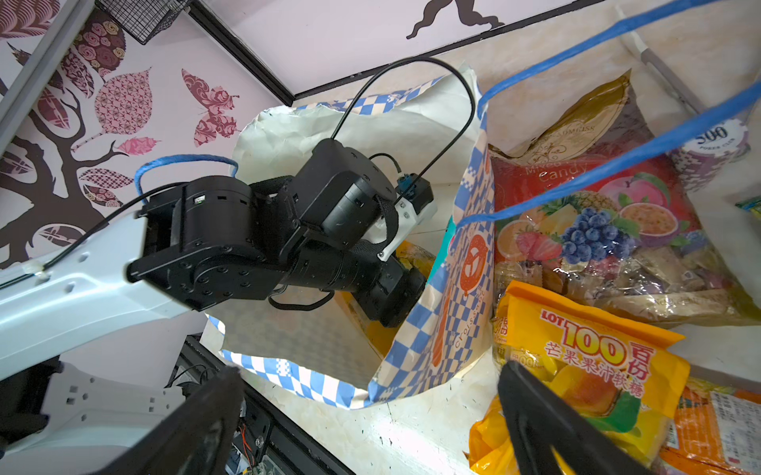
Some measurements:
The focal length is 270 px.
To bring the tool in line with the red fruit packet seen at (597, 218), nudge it right.
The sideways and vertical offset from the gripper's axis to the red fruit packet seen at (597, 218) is 0.23 m right and 0.03 m down.
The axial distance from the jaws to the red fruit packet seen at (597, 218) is 0.18 m.
